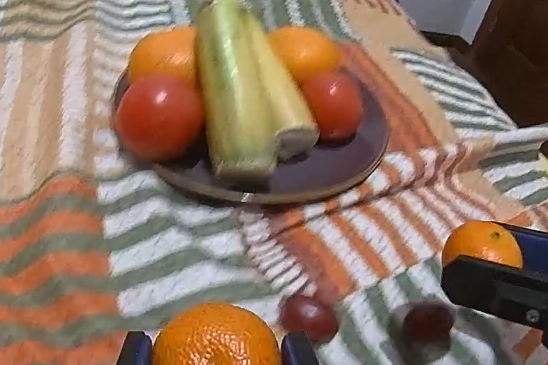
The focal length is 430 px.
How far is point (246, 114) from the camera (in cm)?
22.4
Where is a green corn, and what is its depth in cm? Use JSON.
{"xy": [239, 113], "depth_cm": 22.4}
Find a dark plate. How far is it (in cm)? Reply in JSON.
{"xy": [329, 169], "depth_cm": 25.7}
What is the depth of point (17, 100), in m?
0.293
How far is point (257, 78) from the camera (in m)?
0.231
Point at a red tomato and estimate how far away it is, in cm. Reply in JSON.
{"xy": [158, 119], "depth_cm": 22.5}
